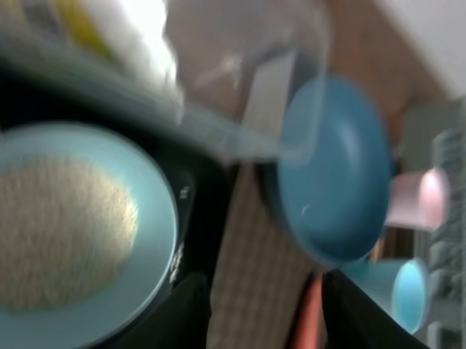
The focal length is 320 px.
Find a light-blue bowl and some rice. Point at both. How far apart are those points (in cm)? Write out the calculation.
Light-blue bowl: at (75, 326), depth ≈ 19.8 cm
Rice: at (45, 222), depth ≈ 19.1 cm
Offset across the image ≈ 6.8 cm
Depth offset = 19.8 − 19.1 = 0.7 cm
Straight-line distance = √(offset across the image² + depth offset²) = √(6.8² + 0.7²) = 6.8 cm
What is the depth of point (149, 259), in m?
0.214
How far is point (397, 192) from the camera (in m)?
0.407
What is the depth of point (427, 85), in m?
0.659
